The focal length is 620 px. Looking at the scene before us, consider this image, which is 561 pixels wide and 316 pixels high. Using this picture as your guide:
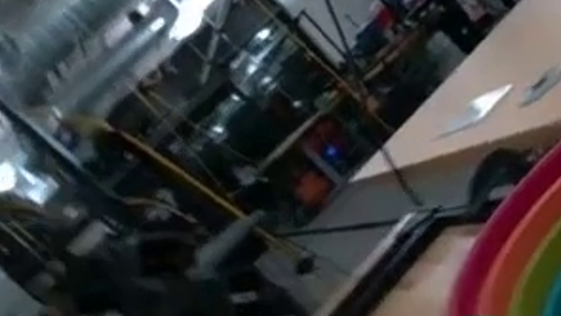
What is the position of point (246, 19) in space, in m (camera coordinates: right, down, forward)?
(-0.268, -1.115, 5.261)

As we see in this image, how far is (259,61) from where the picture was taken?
523.4 centimetres

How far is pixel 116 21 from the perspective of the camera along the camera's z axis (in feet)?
14.469

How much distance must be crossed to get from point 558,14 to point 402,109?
367.5cm

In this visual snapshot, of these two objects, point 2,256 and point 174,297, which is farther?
point 2,256

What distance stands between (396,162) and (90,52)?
3.682m

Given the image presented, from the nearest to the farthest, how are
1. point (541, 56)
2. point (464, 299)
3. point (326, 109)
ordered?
point (464, 299) → point (541, 56) → point (326, 109)

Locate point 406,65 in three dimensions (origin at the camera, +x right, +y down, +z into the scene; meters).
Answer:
(0.954, -0.687, 4.707)

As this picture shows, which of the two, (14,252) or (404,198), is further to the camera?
(14,252)

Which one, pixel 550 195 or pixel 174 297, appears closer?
pixel 550 195

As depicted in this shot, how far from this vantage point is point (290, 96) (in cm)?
521.1

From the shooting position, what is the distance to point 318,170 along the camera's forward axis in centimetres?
516.7

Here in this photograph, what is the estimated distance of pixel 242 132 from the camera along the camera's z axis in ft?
17.151

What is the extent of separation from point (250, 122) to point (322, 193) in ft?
2.744

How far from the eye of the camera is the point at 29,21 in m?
3.912

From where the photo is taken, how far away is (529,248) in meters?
0.349

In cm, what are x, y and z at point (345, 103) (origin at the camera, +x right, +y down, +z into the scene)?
(54.3, -43.7, 515.3)

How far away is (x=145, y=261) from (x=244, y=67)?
4.713 meters

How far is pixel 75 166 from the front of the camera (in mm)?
1156

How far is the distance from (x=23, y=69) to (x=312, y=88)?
2.215m

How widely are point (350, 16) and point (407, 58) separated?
61.5 centimetres

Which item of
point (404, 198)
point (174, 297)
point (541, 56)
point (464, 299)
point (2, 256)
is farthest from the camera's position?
point (2, 256)

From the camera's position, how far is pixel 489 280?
1.110 ft
